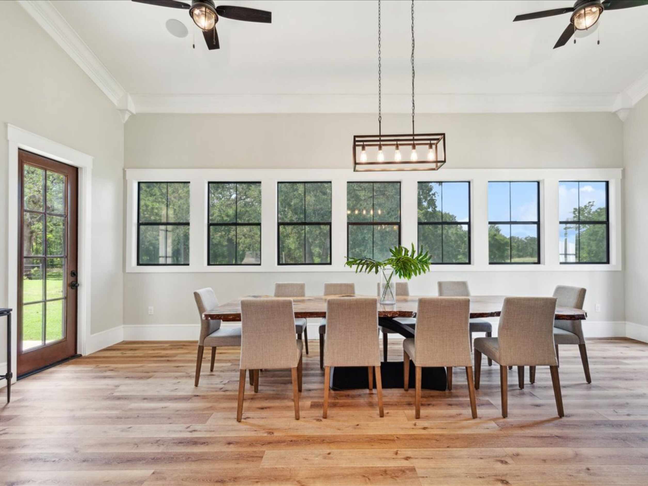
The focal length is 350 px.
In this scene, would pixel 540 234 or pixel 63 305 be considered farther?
pixel 540 234

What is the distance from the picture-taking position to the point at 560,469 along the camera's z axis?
1857 millimetres

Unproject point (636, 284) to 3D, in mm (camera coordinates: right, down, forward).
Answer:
(4187, 553, 4558)

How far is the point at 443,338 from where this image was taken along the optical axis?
8.18 ft

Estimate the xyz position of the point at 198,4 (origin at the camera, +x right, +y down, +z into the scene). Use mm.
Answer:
(-993, -1888, 2813)

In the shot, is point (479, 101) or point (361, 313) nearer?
point (361, 313)

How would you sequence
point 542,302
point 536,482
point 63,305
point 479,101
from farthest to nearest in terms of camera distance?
point 479,101, point 63,305, point 542,302, point 536,482

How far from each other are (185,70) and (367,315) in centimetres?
394

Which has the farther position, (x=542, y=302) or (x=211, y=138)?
(x=211, y=138)

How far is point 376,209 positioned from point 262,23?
8.59 ft

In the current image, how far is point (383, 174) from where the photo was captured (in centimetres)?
487

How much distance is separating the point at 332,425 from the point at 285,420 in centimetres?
34

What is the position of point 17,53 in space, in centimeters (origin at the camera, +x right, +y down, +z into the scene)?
(-285, -177, 336)

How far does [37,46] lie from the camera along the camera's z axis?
3590 mm

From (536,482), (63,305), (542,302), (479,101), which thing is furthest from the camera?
(479,101)

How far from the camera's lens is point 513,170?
4.80 m

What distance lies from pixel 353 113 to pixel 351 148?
495mm

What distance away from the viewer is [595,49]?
398 centimetres

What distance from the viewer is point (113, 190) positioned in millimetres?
4801

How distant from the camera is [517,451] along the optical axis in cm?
203

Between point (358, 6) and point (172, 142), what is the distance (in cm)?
304

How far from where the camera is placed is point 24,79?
3428 millimetres

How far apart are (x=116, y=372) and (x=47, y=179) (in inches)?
85.4
